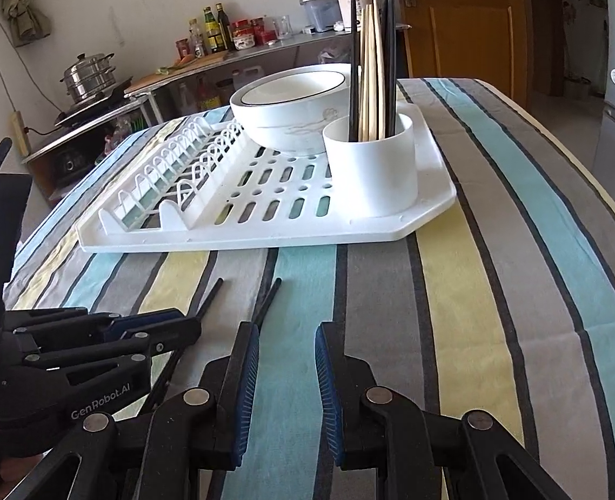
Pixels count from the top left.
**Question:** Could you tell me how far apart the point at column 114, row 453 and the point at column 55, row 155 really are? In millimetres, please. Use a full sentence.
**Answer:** The distance from the point at column 114, row 453 to the point at column 55, row 155 is 1816 millimeters.

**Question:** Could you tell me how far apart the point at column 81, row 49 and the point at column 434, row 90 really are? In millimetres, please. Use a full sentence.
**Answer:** The distance from the point at column 81, row 49 to the point at column 434, row 90 is 1812 millimeters.

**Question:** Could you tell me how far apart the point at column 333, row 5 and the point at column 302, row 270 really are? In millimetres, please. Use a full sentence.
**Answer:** The distance from the point at column 333, row 5 to the point at column 302, row 270 is 1485 millimeters.

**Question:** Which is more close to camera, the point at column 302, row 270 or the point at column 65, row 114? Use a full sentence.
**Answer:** Comparing the point at column 302, row 270 with the point at column 65, row 114, the nearer to the camera is the point at column 302, row 270.

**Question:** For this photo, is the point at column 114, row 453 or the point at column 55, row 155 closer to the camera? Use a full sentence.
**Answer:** Of the two, the point at column 114, row 453 and the point at column 55, row 155, the one nearest the camera is the point at column 114, row 453.

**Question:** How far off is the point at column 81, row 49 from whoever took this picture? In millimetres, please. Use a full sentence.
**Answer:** Measured from the camera, the point at column 81, row 49 is 1245 millimeters away.

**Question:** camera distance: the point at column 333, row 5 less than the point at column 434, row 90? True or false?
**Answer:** False

